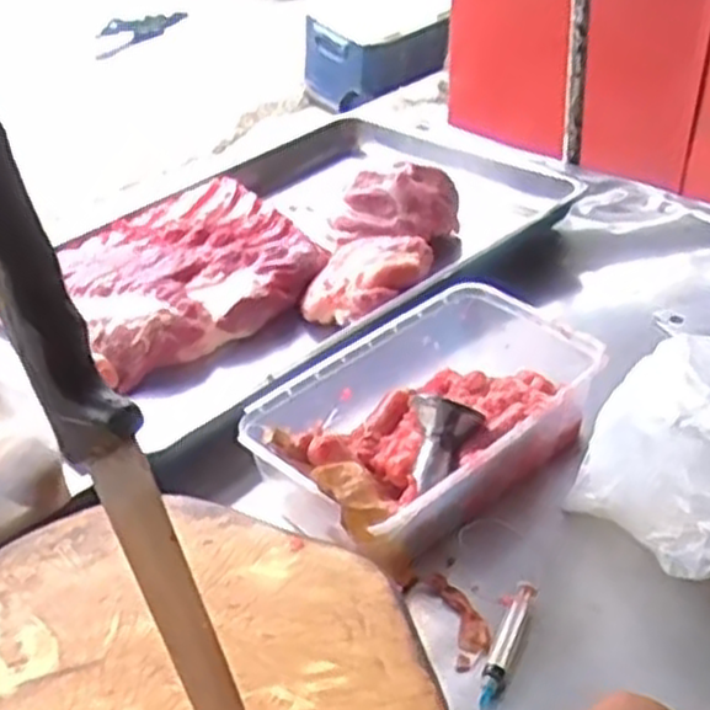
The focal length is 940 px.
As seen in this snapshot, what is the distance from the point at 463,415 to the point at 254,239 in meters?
0.383

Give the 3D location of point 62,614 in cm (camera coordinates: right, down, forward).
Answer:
(-16.4, 14.5, 51.7)

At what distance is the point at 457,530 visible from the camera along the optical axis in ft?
2.198

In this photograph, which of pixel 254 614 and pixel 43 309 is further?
pixel 254 614

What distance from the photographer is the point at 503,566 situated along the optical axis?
64.0 centimetres

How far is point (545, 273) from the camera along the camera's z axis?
3.045 feet

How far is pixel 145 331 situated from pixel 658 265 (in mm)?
509

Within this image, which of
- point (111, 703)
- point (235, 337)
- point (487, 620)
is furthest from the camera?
point (235, 337)

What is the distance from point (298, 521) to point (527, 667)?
20.6 cm

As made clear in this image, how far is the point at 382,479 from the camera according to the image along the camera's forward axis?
667 mm

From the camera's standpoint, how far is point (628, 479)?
2.001 ft

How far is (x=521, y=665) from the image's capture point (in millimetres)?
573

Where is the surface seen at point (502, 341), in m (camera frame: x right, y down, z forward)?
(0.122, -0.011, 0.781)

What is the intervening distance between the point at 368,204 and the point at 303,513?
1.304 ft

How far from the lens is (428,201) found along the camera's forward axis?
0.992m

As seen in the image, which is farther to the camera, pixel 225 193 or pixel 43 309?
pixel 225 193

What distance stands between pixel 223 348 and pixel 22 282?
0.556 m

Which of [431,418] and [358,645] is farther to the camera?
[431,418]

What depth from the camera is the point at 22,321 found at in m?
0.335

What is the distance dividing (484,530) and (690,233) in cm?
49.9

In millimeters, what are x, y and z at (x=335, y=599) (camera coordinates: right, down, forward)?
(-11, 135, 512)

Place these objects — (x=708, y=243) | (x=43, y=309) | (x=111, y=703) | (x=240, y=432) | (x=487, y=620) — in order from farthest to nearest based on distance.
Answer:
(x=708, y=243), (x=240, y=432), (x=487, y=620), (x=111, y=703), (x=43, y=309)

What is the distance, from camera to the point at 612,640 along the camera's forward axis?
0.585m
